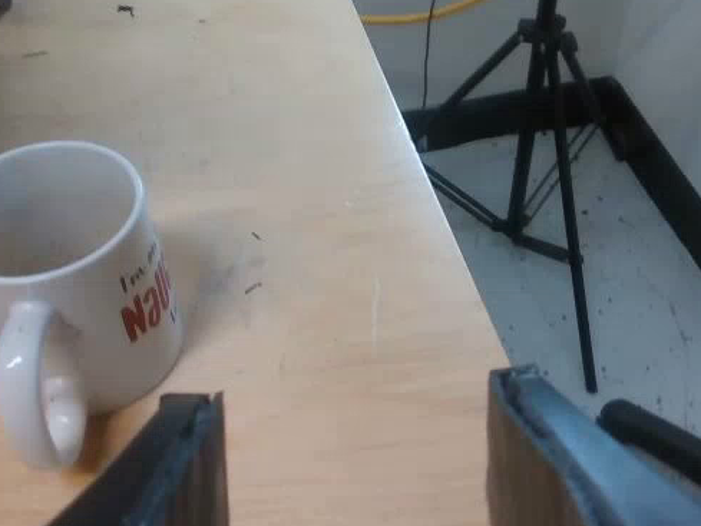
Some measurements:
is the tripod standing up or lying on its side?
standing up
Estimate how far the point at (576, 201) lies from the point at (479, 129) in the physical scene. [centimetres] Number only.
22
What is the distance between the camera and the mug seen at (53, 275), in centimetres? Number only.
33
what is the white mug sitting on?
the mug is sitting on a light wooden tabletop.
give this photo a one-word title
workbench
what is distance of the table seen at (297, 175) to the camera
[centimetres] Number only.
51
how far between the point at (587, 376) and the table seen at (297, 175)
[centimetres] Number only.
86
